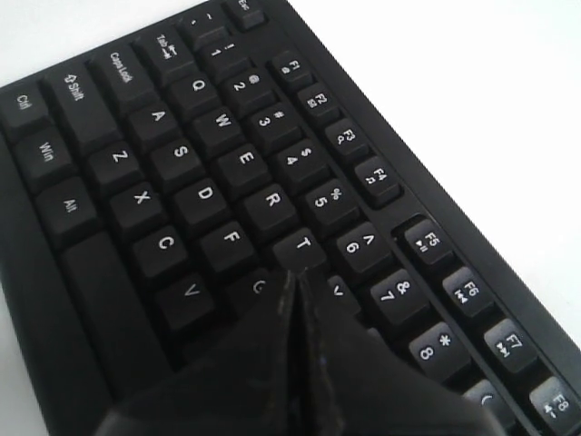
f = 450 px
Q: lateral offset of the keyboard at x=202, y=153 from the end effector's fingertips.
1: right: 32 mm
2: left: 32 mm
Answer: 2
How far left or right of the fingertips is the key at x=45, y=163?
1: right: 86 mm
2: left: 86 mm
Answer: 2
Report the distance the keyboard at x=202, y=153 lies ahead of the fingertips along the gripper's heading.
1: 201 mm
2: 57 mm
3: 107 mm
Answer: 2
In the gripper frame, where vertically is the key at x=45, y=163 compared with the gripper's line of pointing?
1: down: 30 mm
2: up: 30 mm
Answer: 2
How much farther forward along the gripper's pointing direction is the key at x=45, y=163 than the fingertips?
1: 91 mm
2: 155 mm
3: 53 mm
Answer: 3
Please tell me if, in the camera image, the end effector must shift up or down to be aimed at the keyboard at x=202, y=153.
1: up
2: down
Answer: 1
